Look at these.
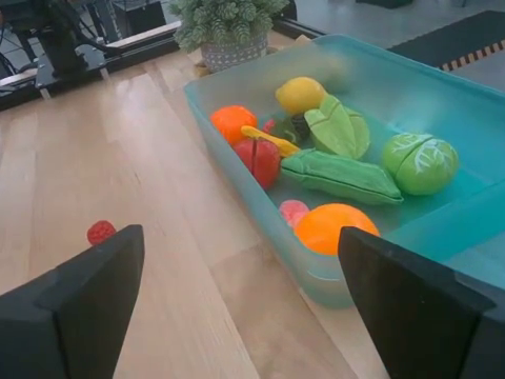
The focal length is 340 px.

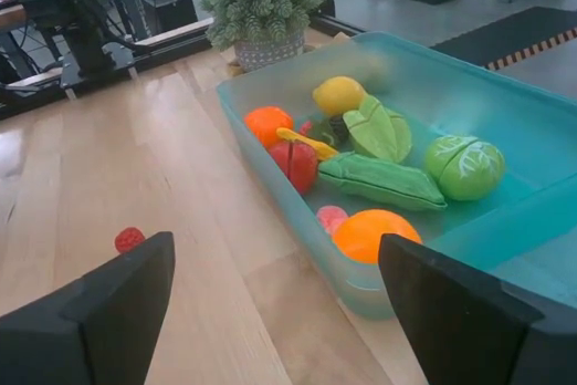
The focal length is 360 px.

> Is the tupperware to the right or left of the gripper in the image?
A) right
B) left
A
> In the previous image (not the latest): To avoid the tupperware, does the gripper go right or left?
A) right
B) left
B
